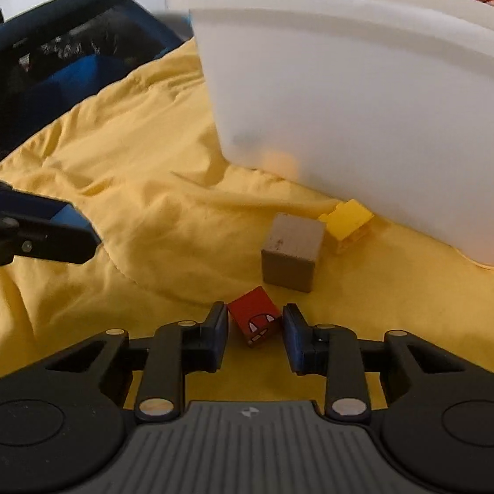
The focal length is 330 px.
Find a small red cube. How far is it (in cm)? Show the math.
Pixel: (254, 320)
Endpoints: (243, 295), (268, 334)
Apparent span = √((268 - 243)² + (334 - 295)²) = 46 px
Actual span ≈ 2.1 cm
Distance = focal length · actual span / apparent span = 330 · 2.1 / 46 = 15.1 cm
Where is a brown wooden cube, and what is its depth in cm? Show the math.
Pixel: (293, 252)
Endpoints: (282, 287), (299, 216)
Apparent span = √((299 - 282)² + (287 - 216)²) = 73 px
Actual span ≈ 3.8 cm
Distance = focal length · actual span / apparent span = 330 · 3.8 / 73 = 17.2 cm
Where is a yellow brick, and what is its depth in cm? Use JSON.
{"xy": [346, 225], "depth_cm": 18.3}
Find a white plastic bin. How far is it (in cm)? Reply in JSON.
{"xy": [390, 123], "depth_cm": 14.8}
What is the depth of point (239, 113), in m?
0.206
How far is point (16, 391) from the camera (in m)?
0.048
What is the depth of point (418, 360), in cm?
7.3
